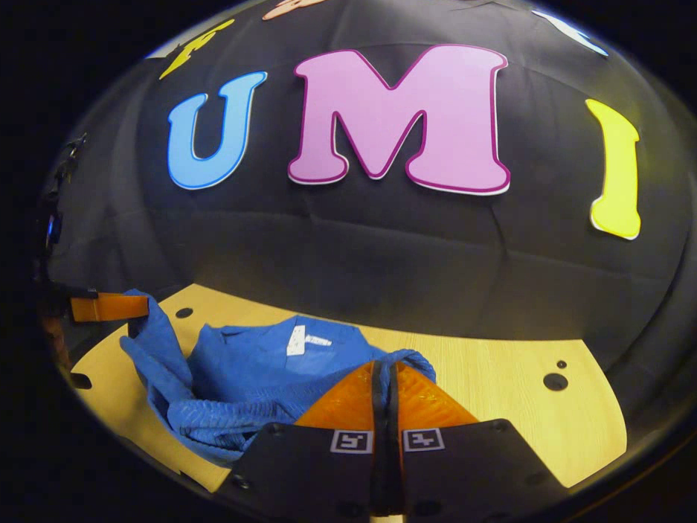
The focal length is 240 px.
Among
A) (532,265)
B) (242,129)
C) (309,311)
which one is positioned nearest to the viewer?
(532,265)

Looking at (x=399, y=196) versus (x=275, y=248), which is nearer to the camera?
(x=399, y=196)

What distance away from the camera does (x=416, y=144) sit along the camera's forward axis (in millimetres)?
290

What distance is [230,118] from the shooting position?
1.175ft

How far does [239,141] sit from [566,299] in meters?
0.723

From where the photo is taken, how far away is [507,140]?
0.793ft

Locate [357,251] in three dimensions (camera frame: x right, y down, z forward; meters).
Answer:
(0.015, -0.019, 0.404)

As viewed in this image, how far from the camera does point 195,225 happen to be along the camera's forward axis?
511 millimetres

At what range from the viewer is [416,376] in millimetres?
112

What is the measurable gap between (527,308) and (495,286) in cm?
9.7

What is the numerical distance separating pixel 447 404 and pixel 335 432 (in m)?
0.053

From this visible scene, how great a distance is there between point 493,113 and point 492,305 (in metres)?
0.369

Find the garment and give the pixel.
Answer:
(233, 387)

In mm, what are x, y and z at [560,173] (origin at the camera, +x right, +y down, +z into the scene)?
(316, -161, 230)

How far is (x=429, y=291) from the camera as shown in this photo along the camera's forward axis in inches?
15.54

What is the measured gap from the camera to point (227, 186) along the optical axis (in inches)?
16.84

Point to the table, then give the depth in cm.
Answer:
(523, 410), 21.5 cm

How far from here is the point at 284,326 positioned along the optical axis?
0.457 meters

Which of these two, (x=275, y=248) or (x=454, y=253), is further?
(x=275, y=248)
